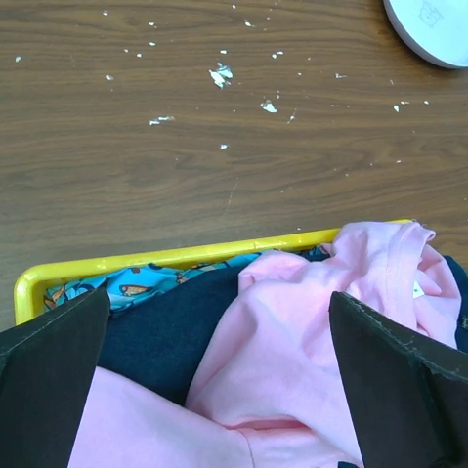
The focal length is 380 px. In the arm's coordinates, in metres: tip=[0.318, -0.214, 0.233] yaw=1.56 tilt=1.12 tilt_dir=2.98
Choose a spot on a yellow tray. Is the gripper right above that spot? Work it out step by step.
Yellow tray: at (38, 277)
Going straight down, the gripper lands at: (170, 315)
Error right in the picture ~ -0.092 m
Error up in the picture ~ 0.027 m
Picture right, in the arm's axes = (cos(yaw), sin(yaw)) = (cos(1.56), sin(1.56)) = (0.011, 1.000)
Picture up, in the arm's axes = (-sin(yaw), cos(yaw)) = (-1.000, 0.011)
Move = error right * picture right + error up * picture up = -0.092 * (0.011, 1.000) + 0.027 * (-1.000, 0.011) = (-0.028, -0.092) m
New position = tip + move = (0.318, -0.214) + (-0.028, -0.092) = (0.290, -0.306) m
Length of the move = sqrt((-0.028)**2 + (-0.092)**2) = 0.096 m
Lined up (within 0.02 m)? 0.096 >= 0.02, so no
